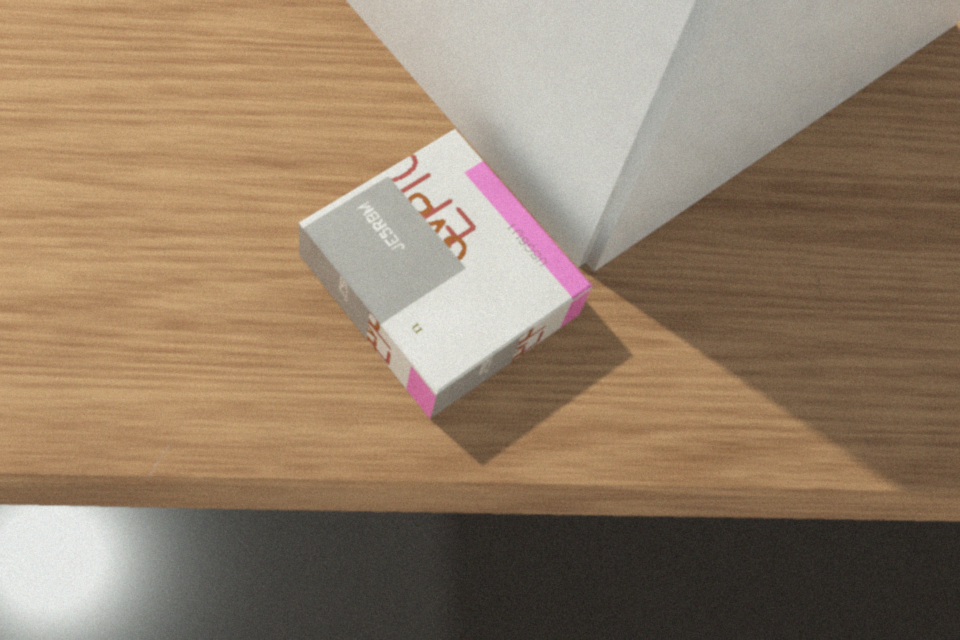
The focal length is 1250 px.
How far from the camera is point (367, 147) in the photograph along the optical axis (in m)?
0.447

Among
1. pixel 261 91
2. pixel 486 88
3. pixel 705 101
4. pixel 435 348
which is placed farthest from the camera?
pixel 261 91

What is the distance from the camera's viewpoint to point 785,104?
42.9 cm

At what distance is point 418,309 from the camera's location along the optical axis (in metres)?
0.397

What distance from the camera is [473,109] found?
437 mm

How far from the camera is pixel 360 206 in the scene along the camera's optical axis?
41.0 centimetres

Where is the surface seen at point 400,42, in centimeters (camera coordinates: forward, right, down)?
(45.5, -2.9, -10.1)

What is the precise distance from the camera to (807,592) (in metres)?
1.220

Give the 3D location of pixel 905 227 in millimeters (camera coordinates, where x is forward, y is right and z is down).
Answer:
(463, 157, -34)

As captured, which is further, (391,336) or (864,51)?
(864,51)

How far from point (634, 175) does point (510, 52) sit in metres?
0.056

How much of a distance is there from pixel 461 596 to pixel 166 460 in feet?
2.682

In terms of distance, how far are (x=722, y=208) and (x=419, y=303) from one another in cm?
12.7

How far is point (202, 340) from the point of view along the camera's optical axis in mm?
408

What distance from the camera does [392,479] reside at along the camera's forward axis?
39.7 centimetres

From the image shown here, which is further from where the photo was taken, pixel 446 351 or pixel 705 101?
pixel 446 351

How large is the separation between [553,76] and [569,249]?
74 millimetres
